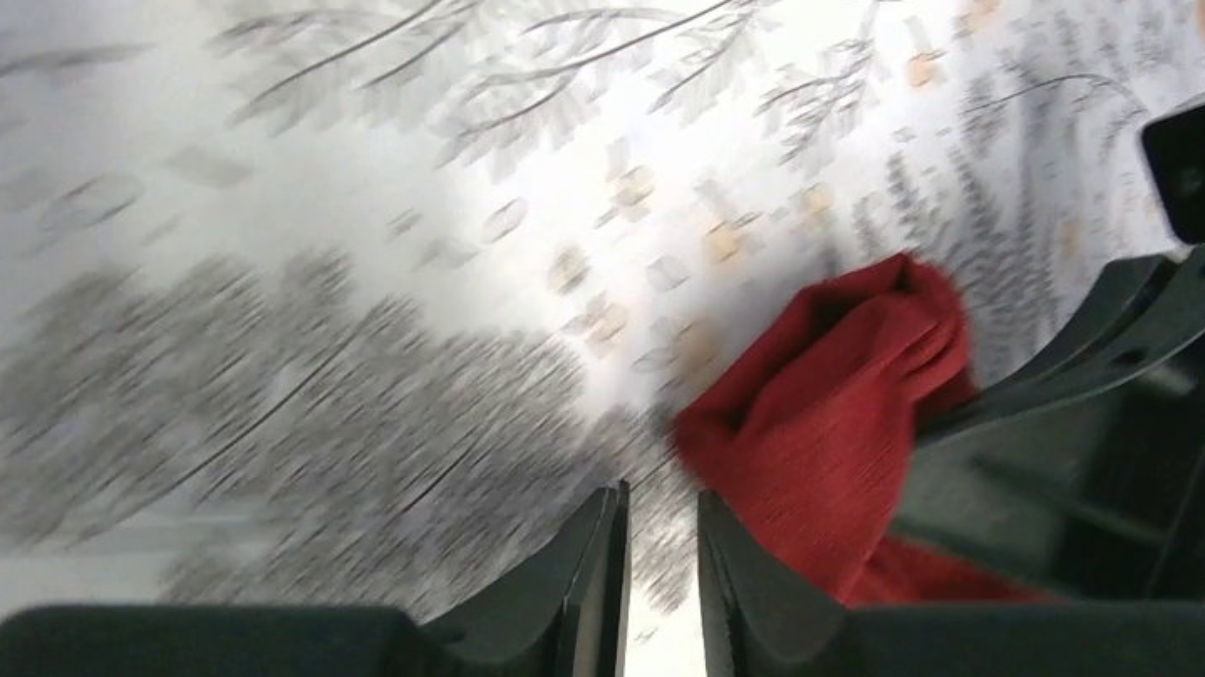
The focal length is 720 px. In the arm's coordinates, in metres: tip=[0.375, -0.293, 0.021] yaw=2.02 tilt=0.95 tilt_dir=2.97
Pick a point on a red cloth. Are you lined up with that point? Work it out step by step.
Red cloth: at (796, 434)
Where the gripper would land if lowered straight down: (633, 487)
Error right in the picture ~ 0.024 m
Error up in the picture ~ 0.012 m
Picture right, in the arm's axes = (cos(yaw), sin(yaw)) = (cos(2.02), sin(2.02)) = (-0.434, 0.901)
Picture up, in the arm's axes = (-sin(yaw), cos(yaw)) = (-0.901, -0.434)
Move = error right * picture right + error up * picture up = 0.024 * (-0.434, 0.901) + 0.012 * (-0.901, -0.434) = (-0.021, 0.016) m
Goal = tip + move = (0.375, -0.293) + (-0.021, 0.016) = (0.354, -0.277) m
Length of the move = sqrt((-0.021)**2 + 0.016**2) = 0.026 m
Lined up (within 0.02 m)? 0.026 >= 0.02, so no
